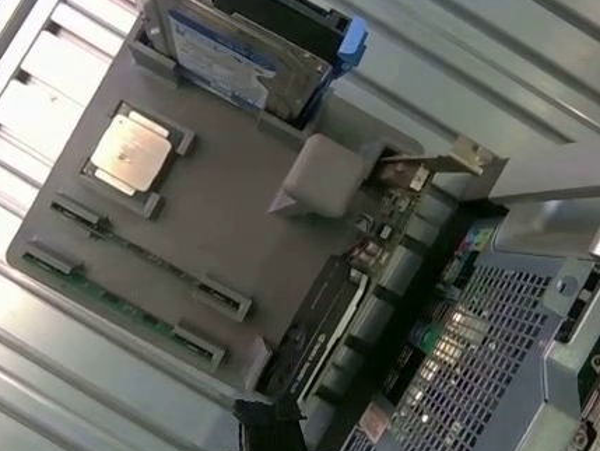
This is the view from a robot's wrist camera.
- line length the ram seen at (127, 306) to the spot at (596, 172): 272 mm
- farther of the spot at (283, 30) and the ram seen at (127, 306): the ram seen at (127, 306)
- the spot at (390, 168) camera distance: 340 mm
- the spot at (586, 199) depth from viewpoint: 280 mm
